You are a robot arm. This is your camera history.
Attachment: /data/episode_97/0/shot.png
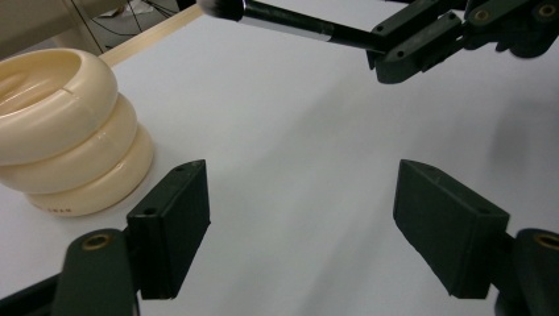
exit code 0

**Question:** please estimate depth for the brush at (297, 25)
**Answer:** In this image, the depth of the brush at (297, 25) is roughly 11.0 centimetres.

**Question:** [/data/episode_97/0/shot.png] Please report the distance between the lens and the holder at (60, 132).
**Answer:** Seen from the camera, the holder at (60, 132) lies at a depth of 17.1 centimetres.

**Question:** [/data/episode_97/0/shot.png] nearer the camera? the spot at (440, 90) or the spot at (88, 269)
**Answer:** Of the spot at (440, 90) and the spot at (88, 269), the shallower in depth is the spot at (88, 269).

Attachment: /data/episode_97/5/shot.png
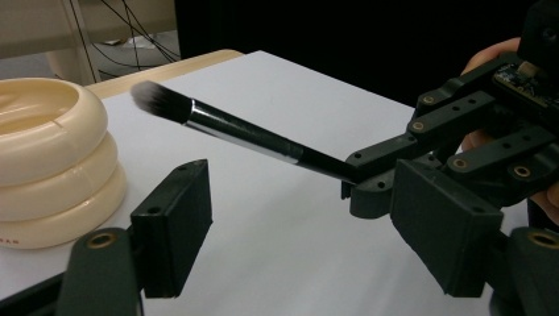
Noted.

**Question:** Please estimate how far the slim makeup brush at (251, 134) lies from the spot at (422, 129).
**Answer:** Between the slim makeup brush at (251, 134) and the spot at (422, 129), the distance is 9.6 centimetres.

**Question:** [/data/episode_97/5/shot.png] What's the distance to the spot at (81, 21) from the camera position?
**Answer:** The spot at (81, 21) lies at roughly 129.7 centimetres from the camera.

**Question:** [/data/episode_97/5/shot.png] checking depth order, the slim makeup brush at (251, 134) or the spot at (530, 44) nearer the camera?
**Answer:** Depth-wise, of the slim makeup brush at (251, 134) and the spot at (530, 44), the nearer is the slim makeup brush at (251, 134).

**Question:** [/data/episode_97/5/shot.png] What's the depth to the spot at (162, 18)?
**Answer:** The picture puts the spot at (162, 18) at a depth of 156.4 centimetres.

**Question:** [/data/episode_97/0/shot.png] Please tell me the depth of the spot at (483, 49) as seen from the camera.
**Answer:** The camera is separated from the spot at (483, 49) by 34.3 centimetres.

